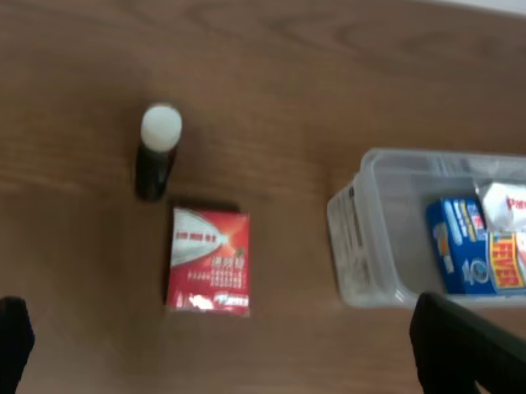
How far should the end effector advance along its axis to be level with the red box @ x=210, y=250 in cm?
21.1
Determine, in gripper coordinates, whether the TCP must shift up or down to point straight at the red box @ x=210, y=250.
down
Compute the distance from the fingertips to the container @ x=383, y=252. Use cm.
25.5
